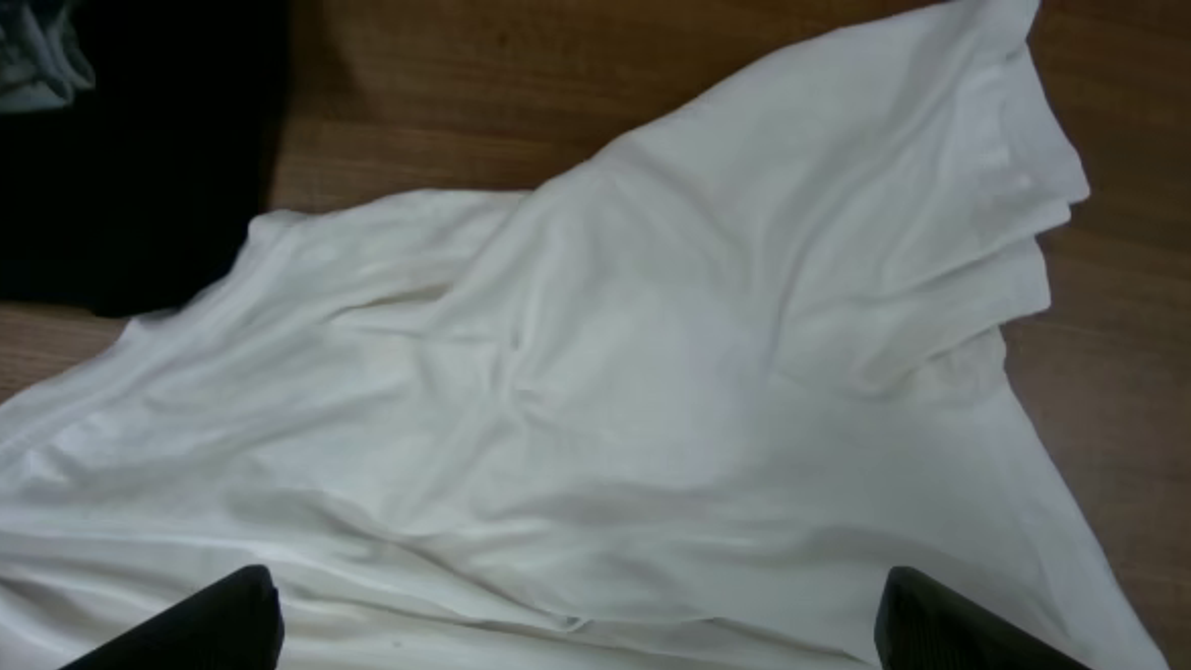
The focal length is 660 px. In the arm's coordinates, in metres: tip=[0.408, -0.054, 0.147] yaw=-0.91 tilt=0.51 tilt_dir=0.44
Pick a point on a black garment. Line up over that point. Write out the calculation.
Black garment: pixel (98, 195)
Where the gripper would land: (531, 472)
Gap right in the image ≈ -0.135 m
Gap up in the image ≈ 0.090 m
Image right, in the arm's axes = (cos(yaw), sin(yaw)) = (cos(-0.91), sin(-0.91)) = (0.614, -0.790)
Image up, in the arm's axes = (-sin(yaw), cos(yaw)) = (0.790, 0.614)
Move = gap right × image right + gap up × image up = -0.135 × (0.614, -0.790) + 0.090 × (0.790, 0.614) = (-0.012, 0.162) m
Target = tip + move = (0.408, -0.054) + (-0.012, 0.162) = (0.396, 0.108) m
Length of the move = √((-0.012)² + 0.162²) = 0.162 m
Lined up before moving (within 0.02 m)? 0.162 ≥ 0.02, so no
